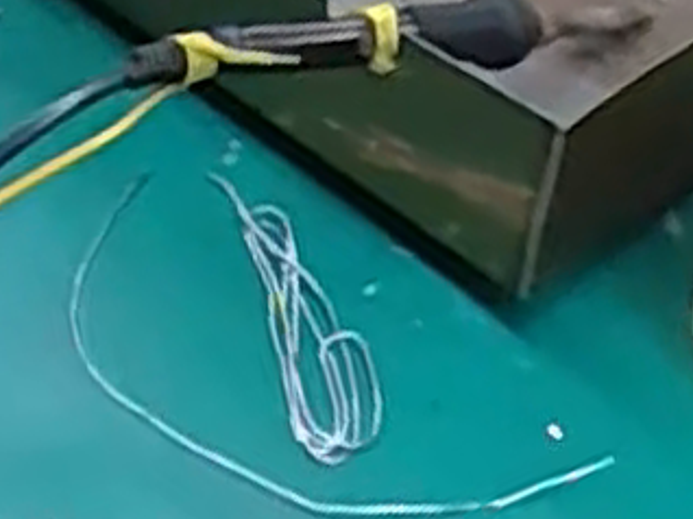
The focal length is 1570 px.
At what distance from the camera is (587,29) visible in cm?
48.7

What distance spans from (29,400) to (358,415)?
0.085 metres

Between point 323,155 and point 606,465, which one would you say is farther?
point 323,155

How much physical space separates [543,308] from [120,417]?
120 mm

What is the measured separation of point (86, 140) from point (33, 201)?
8.3 centimetres

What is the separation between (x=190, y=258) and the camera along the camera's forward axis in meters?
0.448

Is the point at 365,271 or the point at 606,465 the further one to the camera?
the point at 365,271

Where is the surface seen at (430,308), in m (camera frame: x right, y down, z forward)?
(0.023, 0.013, 0.436)

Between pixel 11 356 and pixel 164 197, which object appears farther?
pixel 164 197

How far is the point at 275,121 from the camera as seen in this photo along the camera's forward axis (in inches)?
18.39

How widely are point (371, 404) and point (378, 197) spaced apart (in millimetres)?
75

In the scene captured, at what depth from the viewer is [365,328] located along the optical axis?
1.404 ft

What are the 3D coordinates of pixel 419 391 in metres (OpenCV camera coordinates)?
(0.019, 0.034, 0.415)

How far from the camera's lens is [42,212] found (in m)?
0.445

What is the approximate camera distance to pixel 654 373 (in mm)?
426

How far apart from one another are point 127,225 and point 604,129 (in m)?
0.140

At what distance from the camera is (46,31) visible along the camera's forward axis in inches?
19.89

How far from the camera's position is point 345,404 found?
0.409 meters

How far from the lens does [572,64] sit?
494 millimetres

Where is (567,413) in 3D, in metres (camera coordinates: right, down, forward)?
(0.057, 0.040, 0.411)

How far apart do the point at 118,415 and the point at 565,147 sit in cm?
13.2
